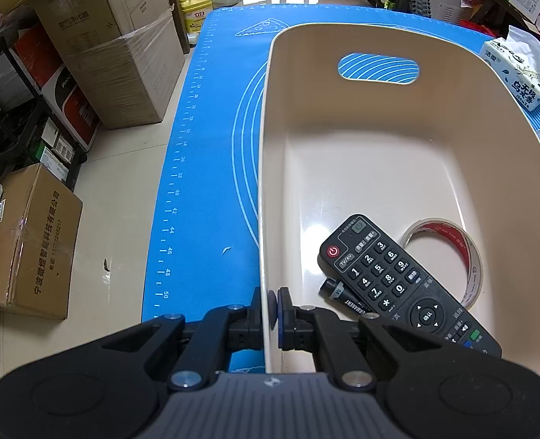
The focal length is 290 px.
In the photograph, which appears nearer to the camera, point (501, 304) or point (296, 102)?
point (501, 304)

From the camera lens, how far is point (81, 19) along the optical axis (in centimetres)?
51.5

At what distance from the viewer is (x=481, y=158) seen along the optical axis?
0.21 m

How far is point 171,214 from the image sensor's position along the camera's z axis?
10.31 inches

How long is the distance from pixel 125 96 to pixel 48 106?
0.27m

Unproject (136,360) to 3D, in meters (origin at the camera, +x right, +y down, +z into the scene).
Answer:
(-0.033, 0.035, 0.060)

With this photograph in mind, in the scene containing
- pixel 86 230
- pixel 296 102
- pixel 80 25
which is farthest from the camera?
pixel 86 230

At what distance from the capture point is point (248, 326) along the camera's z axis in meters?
0.10

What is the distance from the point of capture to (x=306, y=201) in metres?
0.26

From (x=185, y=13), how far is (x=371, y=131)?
1.24 m

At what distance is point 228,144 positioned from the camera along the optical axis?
29.3 centimetres

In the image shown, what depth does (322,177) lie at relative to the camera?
0.876ft

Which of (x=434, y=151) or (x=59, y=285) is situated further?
(x=59, y=285)

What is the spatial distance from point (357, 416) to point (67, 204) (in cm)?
93.0

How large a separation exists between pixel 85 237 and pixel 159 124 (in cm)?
46.1

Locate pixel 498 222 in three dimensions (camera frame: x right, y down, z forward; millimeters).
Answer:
(199, 2, 195)

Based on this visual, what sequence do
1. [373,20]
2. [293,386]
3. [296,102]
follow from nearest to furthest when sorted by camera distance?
1. [293,386]
2. [296,102]
3. [373,20]

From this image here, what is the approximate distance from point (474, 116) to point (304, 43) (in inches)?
6.82

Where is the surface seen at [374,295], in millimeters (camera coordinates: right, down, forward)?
(74, 53, 191)

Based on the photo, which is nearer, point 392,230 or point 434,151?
point 392,230

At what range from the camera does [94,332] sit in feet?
2.11

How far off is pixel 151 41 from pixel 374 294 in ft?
3.17

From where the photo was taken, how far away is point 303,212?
0.824 feet
